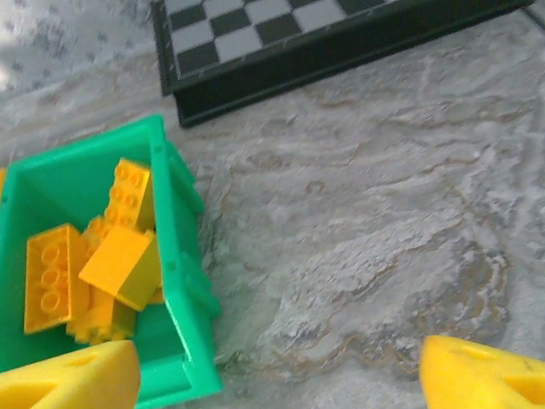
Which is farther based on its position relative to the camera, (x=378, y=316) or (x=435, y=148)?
(x=435, y=148)

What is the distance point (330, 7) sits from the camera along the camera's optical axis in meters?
0.357

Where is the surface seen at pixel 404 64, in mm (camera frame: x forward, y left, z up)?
(355, -123, 130)

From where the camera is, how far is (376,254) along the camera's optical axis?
0.262m

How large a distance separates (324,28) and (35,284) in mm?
304

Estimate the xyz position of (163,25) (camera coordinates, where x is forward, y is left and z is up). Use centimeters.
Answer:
(40.6, 11.5, 18.9)

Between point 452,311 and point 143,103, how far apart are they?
353 millimetres

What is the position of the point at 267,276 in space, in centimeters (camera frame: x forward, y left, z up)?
(27.1, 0.4, -5.2)

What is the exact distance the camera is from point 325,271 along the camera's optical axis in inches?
10.37

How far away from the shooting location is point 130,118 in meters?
0.403

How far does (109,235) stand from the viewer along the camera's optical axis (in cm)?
23.8

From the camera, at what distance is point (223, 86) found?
1.147ft

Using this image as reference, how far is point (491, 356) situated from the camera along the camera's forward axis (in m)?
0.076

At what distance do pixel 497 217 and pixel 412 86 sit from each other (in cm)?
14.2

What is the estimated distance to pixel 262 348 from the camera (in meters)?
0.245

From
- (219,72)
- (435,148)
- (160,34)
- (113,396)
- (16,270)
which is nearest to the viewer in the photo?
(113,396)

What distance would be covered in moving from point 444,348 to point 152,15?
0.453 meters

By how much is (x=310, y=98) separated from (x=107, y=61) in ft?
0.901

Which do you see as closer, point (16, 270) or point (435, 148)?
point (16, 270)

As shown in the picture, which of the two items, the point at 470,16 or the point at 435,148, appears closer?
the point at 435,148

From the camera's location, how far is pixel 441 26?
35.9 centimetres

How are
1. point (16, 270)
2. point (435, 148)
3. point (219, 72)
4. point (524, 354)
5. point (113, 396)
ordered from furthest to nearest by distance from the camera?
1. point (219, 72)
2. point (435, 148)
3. point (16, 270)
4. point (524, 354)
5. point (113, 396)

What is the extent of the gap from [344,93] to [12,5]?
1.258ft
